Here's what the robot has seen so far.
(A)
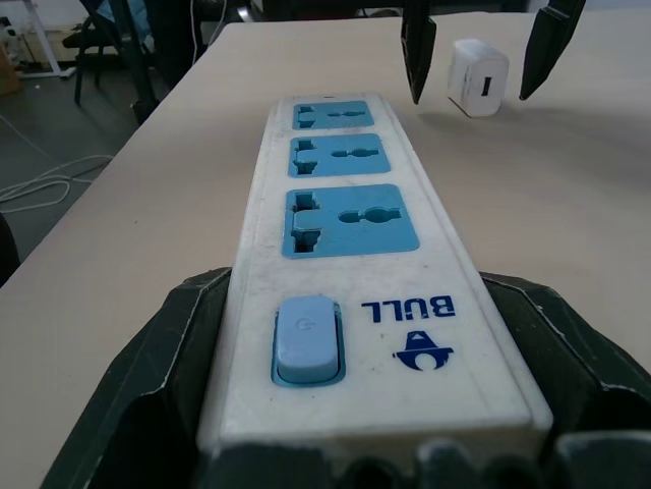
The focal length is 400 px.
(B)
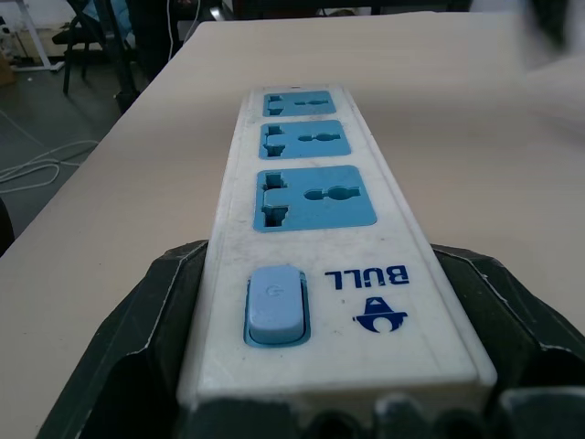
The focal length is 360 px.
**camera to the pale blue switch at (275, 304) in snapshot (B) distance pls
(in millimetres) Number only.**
67

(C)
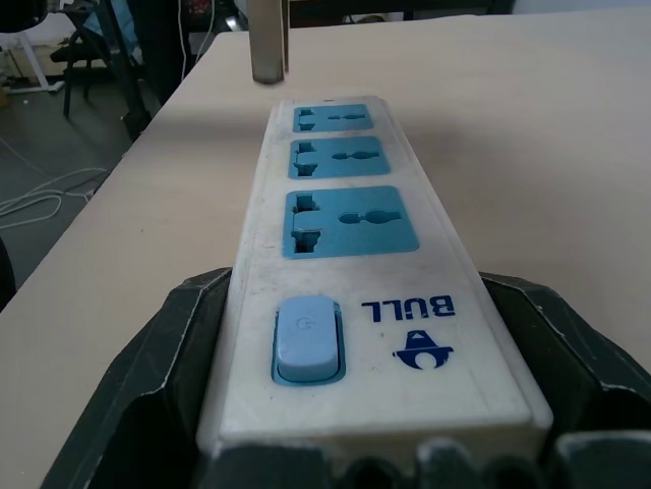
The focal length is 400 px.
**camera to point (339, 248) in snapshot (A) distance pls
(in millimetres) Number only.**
90

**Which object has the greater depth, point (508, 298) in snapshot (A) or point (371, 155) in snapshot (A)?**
point (371, 155) in snapshot (A)

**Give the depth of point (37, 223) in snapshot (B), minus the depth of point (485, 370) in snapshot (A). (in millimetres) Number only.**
99

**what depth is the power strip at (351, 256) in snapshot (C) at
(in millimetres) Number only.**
90

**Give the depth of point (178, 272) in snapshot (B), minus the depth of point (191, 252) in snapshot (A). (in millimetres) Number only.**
-84

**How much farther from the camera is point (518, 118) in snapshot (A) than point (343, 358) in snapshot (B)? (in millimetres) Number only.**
192

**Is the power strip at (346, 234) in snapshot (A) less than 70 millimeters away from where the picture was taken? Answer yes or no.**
no

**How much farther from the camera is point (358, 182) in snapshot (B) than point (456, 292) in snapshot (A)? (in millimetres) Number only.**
30

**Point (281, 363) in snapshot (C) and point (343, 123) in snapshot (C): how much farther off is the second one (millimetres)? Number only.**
94

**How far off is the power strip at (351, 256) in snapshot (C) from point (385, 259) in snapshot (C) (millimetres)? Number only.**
8

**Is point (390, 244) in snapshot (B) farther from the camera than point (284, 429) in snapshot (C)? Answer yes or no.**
yes

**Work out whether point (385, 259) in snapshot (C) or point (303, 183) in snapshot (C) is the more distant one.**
point (303, 183) in snapshot (C)

